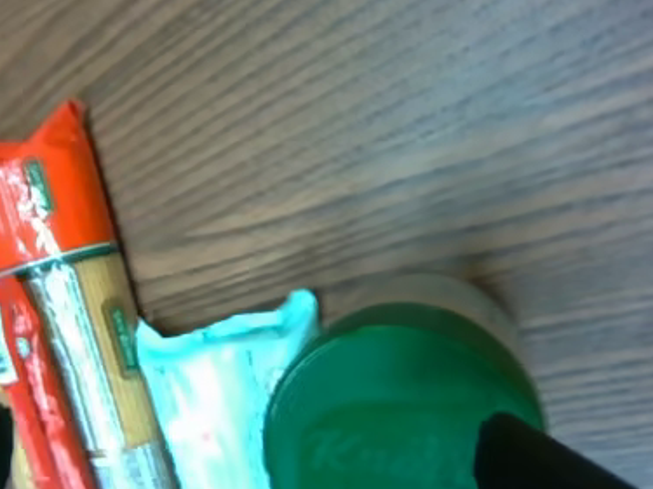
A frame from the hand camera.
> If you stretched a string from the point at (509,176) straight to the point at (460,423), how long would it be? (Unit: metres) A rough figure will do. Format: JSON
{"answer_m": 0.10}
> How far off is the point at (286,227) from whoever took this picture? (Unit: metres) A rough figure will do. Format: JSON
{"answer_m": 0.22}
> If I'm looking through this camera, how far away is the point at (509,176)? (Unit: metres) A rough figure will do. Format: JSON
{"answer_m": 0.20}
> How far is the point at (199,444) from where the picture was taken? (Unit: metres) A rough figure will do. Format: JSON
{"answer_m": 0.21}
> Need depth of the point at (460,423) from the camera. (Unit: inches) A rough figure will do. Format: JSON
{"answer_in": 5}
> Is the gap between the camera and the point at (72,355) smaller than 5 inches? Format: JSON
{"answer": false}
